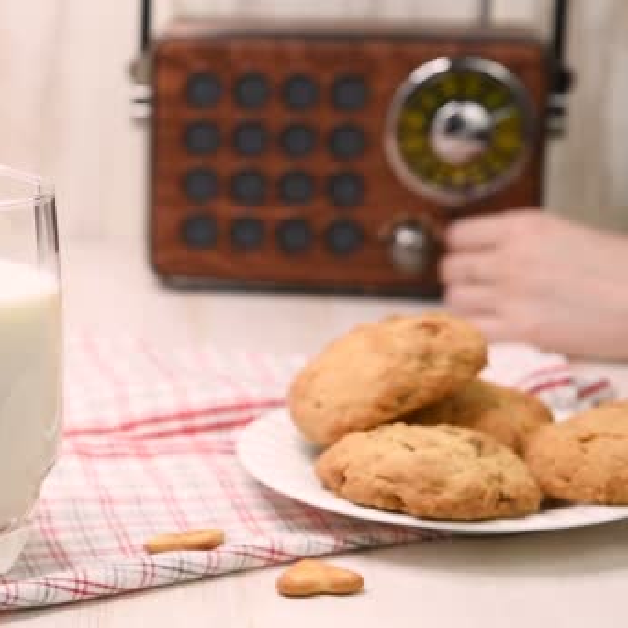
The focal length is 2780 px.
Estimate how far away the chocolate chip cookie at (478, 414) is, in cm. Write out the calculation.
Opposite edges: (402, 418), (523, 451)
Actual size ≈ 4.1 cm
Size in the image = √((523 - 402)² + (451 - 418)²) = 125 px
Distance from the camera = focal length × actual size / size in the image = 2780 × 4.1 / 125 = 91.2 cm
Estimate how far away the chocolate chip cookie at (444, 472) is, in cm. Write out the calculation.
Opposite edges: (315, 473), (540, 486)
Actual size ≈ 6.9 cm
Size in the image = √((540 - 315)² + (486 - 473)²) = 225 px
Distance from the camera = focal length × actual size / size in the image = 2780 × 6.9 / 225 = 85.3 cm
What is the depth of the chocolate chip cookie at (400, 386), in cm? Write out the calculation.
Opposite edges: (289, 413), (480, 330)
Actual size ≈ 6.6 cm
Size in the image = √((480 - 289)² + (413 - 330)²) = 208 px
Distance from the camera = focal length × actual size / size in the image = 2780 × 6.6 / 208 = 88.2 cm
